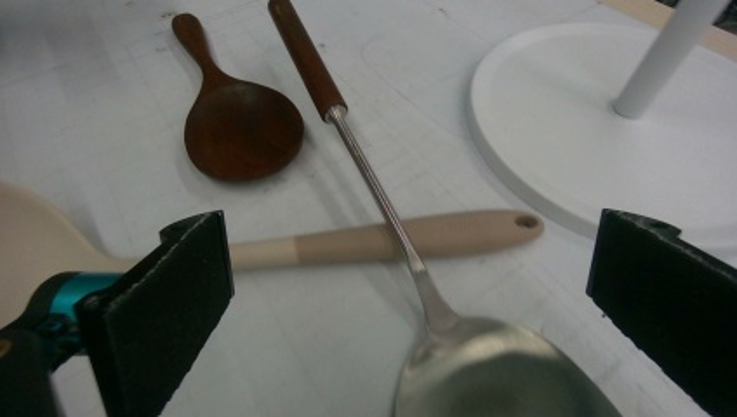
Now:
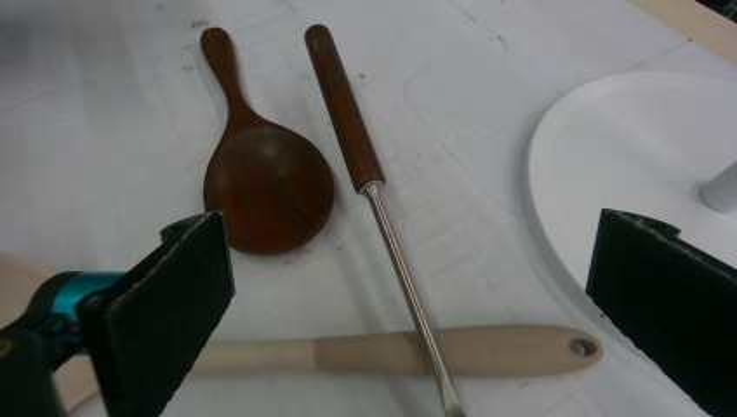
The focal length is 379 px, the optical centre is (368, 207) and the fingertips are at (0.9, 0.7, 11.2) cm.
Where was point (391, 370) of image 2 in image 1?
[366, 254]
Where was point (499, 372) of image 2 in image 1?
[458, 246]
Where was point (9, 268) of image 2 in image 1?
[9, 198]
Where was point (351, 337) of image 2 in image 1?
[329, 233]
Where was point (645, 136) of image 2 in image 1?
[567, 71]
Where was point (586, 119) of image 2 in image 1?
[517, 61]
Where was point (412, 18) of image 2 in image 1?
out of view
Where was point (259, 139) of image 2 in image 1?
[233, 95]
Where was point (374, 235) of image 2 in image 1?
[342, 163]
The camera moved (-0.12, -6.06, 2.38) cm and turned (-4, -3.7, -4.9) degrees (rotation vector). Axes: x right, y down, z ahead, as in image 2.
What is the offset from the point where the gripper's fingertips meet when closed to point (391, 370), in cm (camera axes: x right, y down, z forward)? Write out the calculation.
Match in image 1: (366, 254)
Lens distortion: small
Without the rotation = (366, 254) rotated by (4, 3.7, 4.9) degrees = (388, 228)
Parallax in y = 228 − 370 = -142 px
Pixels from centre = 228 − 207 = 21 px
Depth = (focal length × move down − pixels from centre × move ahead) ÷ parallax = (379 × (-6.06) − 21 × 2.38) ÷ (-142) = (-2296.74 − 49.98) ÷ (-142) = -2346.72 ÷ (-142) = 16.5 cm
Right of the camera = (x − centre x) × depth ÷ focal length = (391 − 368) × 16.5 ÷ 379 = 1.0 cm
Down from the camera = (y − centre y) × depth ÷ focal length = (370 − 207) × 16.5 ÷ 379 = 7.1 cm
Offset = (right, down, depth) − fingertips = (1.0, 7.1, 16.5) − (0.9, 0.7, 11.2) = (0.1, 6.4, 5.3) cm
Between the fingers? no
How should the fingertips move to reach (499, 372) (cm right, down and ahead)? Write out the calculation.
Match in image 1: (458, 246)
Lens distortion: small
Without the rotation = (458, 246) rotated by (4, 3.7, 4.9) degrees = (481, 229)
Parallax in y = 229 − 372 = -143 px
Pixels from centre = 229 − 207 = 22 px
Depth = (focal length × move down − pixels from centre × move ahead) ÷ parallax = (379 × (-6.06) − 22 × 2.38) ÷ (-143) = (-2296.74 − 52.36) ÷ (-143) = -2349.1 ÷ (-143) = 16.4 cm
Right of the camera = (x − centre x) × depth ÷ focal length = (499 − 368) × 16.4 ÷ 379 = 5.7 cm
Down from the camera = (y − centre y) × depth ÷ focal length = (372 − 207) × 16.4 ÷ 379 = 7.1 cm
Offset = (right, down, depth) − fingertips = (5.7, 7.1, 16.4) − (0.9, 0.7, 11.2) = (4.8, 6.4, 5.2) cm
Between the fingers? no
